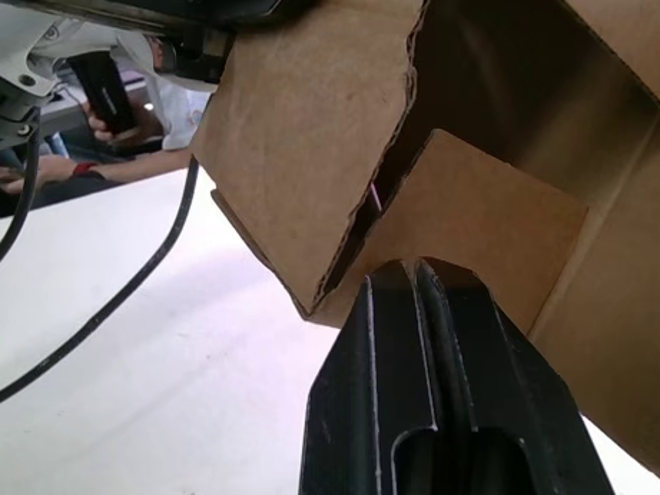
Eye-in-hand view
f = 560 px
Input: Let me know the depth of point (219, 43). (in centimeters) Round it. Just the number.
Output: 14
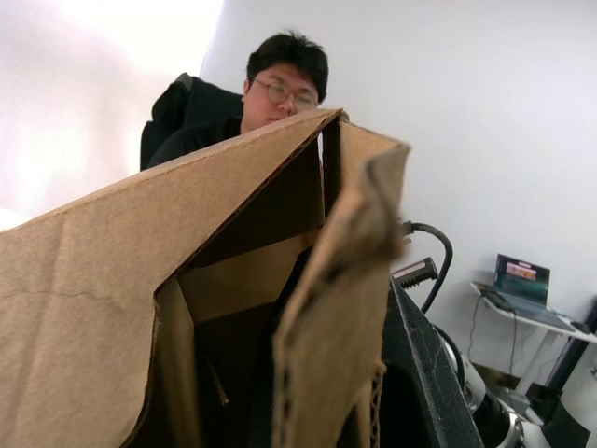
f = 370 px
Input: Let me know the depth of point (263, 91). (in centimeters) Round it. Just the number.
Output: 88
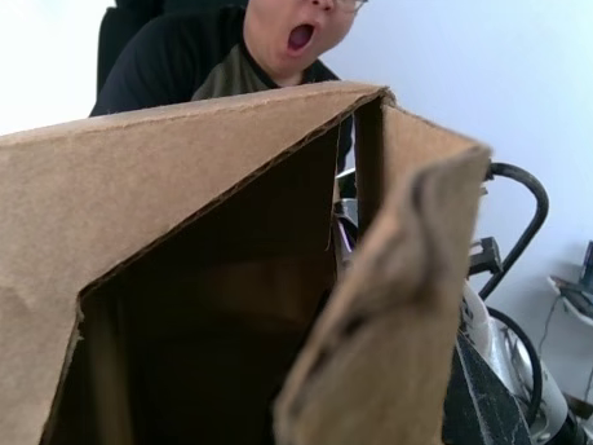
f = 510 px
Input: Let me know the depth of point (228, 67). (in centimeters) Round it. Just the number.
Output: 90
